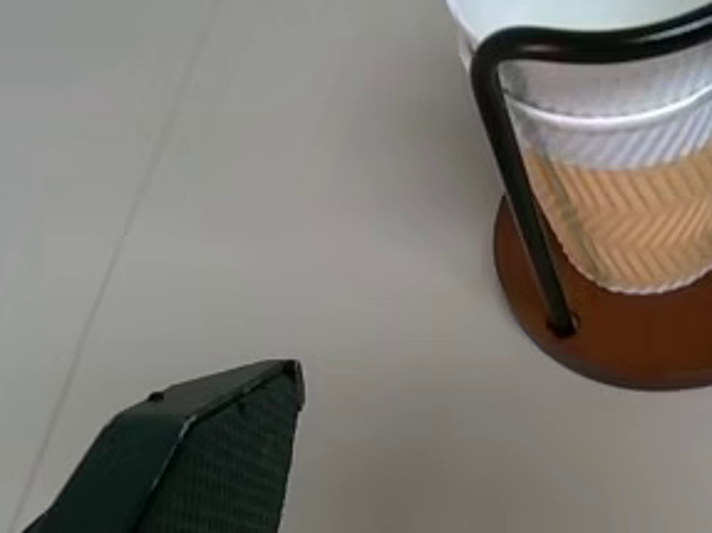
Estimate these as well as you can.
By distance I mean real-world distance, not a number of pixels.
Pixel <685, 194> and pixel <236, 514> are 17.3 cm apart.
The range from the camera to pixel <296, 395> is 10.6 cm.
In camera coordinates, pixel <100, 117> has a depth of 40.7 cm.
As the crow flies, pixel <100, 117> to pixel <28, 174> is 3.5 cm.
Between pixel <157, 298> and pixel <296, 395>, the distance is 24.7 cm.
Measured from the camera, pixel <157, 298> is 34.6 cm away.
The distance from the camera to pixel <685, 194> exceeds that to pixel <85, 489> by 15.6 cm.
